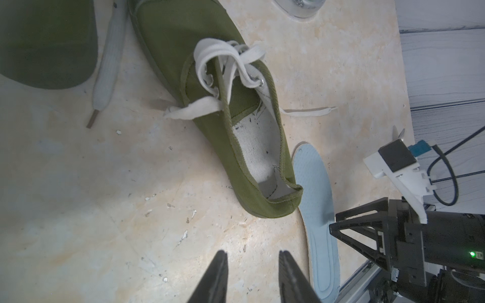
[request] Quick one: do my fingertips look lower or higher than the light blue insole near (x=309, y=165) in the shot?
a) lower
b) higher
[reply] a) lower
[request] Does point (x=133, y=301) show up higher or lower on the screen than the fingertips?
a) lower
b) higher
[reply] a) lower
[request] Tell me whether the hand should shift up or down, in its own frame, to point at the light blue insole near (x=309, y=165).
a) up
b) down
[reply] b) down
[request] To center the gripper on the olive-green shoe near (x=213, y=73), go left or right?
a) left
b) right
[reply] a) left
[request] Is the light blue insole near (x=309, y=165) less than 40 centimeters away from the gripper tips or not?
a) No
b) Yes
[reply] b) Yes
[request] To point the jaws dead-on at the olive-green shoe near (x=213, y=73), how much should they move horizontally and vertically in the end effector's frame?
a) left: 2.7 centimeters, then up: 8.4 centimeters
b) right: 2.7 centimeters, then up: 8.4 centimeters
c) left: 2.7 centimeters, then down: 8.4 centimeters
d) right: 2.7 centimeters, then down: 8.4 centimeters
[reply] a) left: 2.7 centimeters, then up: 8.4 centimeters
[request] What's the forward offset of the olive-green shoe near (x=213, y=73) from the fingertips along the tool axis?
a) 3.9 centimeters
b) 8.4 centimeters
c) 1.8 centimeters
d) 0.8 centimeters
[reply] b) 8.4 centimeters
